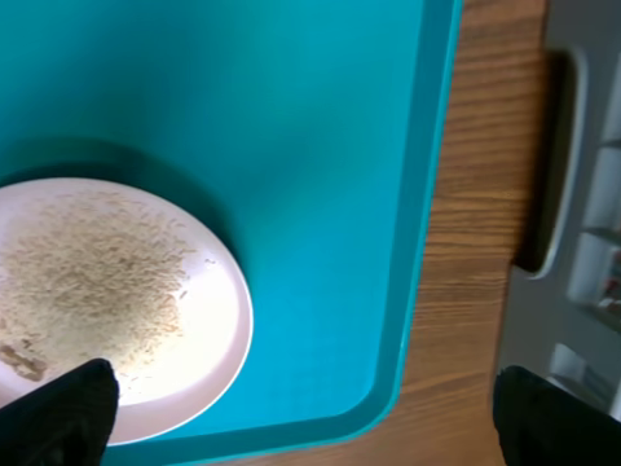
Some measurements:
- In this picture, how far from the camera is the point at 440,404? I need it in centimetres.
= 36.9
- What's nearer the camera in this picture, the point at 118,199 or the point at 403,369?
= point at 118,199
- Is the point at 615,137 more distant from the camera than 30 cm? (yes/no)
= No
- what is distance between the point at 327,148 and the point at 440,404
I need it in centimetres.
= 25.5
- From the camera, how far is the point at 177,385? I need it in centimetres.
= 29.0
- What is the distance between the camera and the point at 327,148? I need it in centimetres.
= 25.5
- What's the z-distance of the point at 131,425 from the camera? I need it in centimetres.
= 28.4
